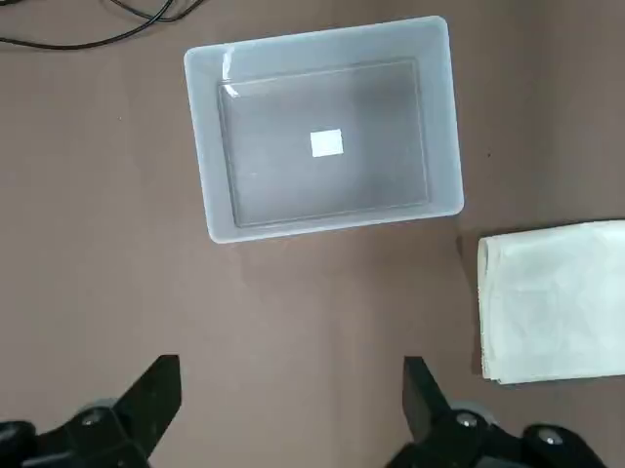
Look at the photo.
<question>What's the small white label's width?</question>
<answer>Close to 45 mm.</answer>
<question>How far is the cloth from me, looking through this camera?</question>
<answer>Maybe 566 mm.</answer>
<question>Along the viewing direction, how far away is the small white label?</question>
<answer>Its depth is about 568 mm.</answer>
